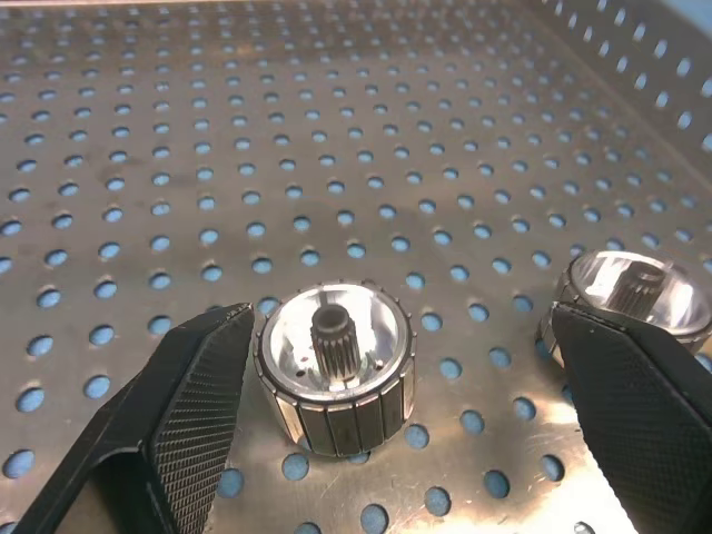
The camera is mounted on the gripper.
**Which has the larger depth value, the spot at pixel (61,408) or the spot at pixel (221,46)?**
the spot at pixel (221,46)

**Which has the larger depth value, the spot at pixel (67,96) or the spot at pixel (624,389)?**
the spot at pixel (67,96)

**Depth of the spot at pixel (446,198) from the viewer, in centimeters? A rough figure will do.**
approximately 19 centimetres

**I need to know: is the spot at pixel (446,200) over 10 centimetres from the camera? Answer yes or no.**
yes

**Give me the depth of the spot at pixel (686,203). Measure in centimeters. A rough figure will do.**
approximately 20 centimetres

